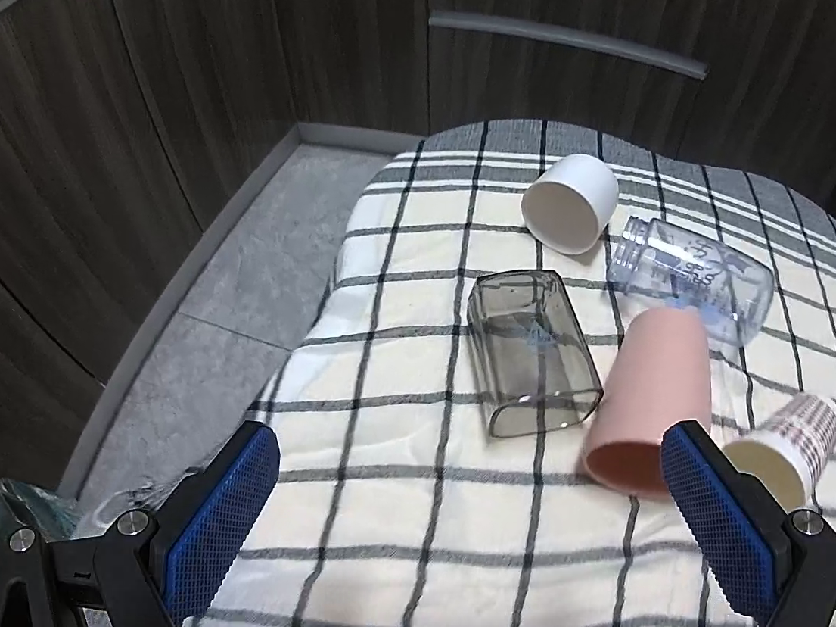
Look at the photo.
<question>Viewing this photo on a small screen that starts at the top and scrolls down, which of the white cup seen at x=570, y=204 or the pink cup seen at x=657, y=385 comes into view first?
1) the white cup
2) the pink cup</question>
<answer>1</answer>
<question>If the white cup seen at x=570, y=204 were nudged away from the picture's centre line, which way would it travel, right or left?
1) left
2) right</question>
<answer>2</answer>
